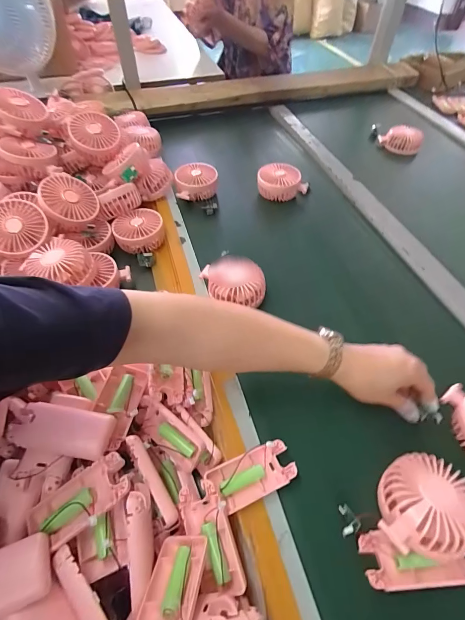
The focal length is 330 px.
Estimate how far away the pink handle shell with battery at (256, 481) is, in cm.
35.1
